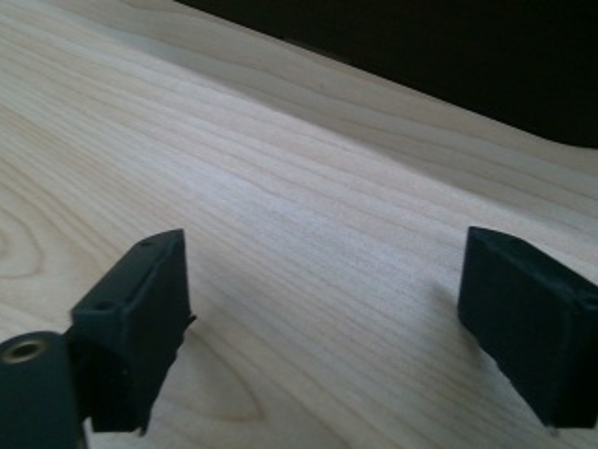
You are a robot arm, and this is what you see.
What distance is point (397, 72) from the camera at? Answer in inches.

5.7 in

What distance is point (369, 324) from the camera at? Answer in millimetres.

106 mm

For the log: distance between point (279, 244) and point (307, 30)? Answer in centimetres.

8.4 cm

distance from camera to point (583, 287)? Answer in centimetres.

6.7 cm

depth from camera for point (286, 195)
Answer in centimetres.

12.6 cm

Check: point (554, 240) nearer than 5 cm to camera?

no

